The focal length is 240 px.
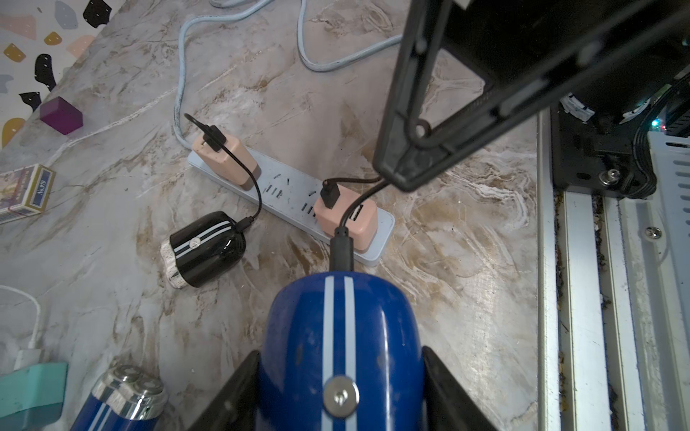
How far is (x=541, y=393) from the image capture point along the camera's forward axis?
173 millimetres

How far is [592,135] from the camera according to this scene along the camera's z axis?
0.23 metres

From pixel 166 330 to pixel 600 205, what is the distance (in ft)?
1.35

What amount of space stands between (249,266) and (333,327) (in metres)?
0.18

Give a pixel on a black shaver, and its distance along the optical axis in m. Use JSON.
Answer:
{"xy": [204, 246], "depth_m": 0.213}

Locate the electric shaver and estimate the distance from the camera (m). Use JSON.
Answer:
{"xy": [341, 335], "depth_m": 0.072}

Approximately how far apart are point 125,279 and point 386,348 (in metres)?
0.29

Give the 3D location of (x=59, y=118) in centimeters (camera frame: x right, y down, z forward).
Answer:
(-38.7, -13.7, 33.2)

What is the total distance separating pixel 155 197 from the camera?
0.28m

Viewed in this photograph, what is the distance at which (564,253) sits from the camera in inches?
8.11

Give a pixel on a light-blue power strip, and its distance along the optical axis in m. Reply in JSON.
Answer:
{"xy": [288, 187], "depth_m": 0.229}

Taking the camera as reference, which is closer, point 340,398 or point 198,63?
point 340,398

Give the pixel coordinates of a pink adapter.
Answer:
[354,220]

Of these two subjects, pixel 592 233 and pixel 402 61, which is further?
pixel 592 233

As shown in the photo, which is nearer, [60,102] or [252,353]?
[252,353]

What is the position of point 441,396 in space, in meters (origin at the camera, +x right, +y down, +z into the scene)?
(0.027, 0.043, 0.065)

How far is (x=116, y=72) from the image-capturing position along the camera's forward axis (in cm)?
38.3

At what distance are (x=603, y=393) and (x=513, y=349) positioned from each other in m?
0.06

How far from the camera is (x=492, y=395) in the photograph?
176mm

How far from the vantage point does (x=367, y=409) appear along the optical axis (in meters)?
0.07

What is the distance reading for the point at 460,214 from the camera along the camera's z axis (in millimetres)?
227
